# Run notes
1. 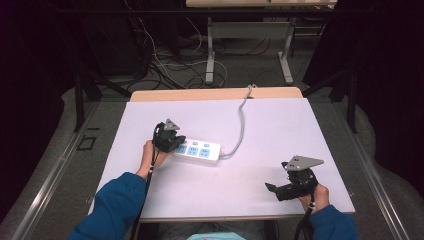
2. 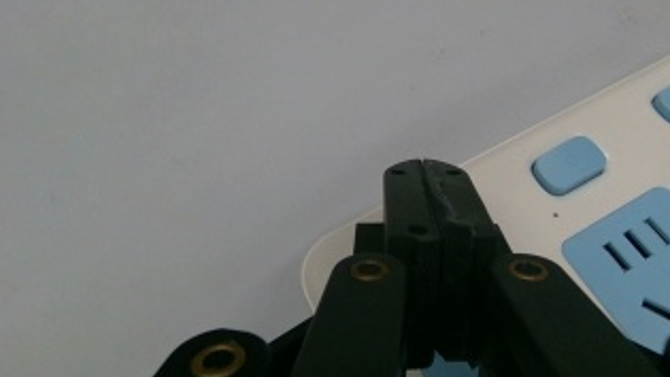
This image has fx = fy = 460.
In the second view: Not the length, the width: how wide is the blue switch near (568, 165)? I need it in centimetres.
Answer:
1.2 centimetres
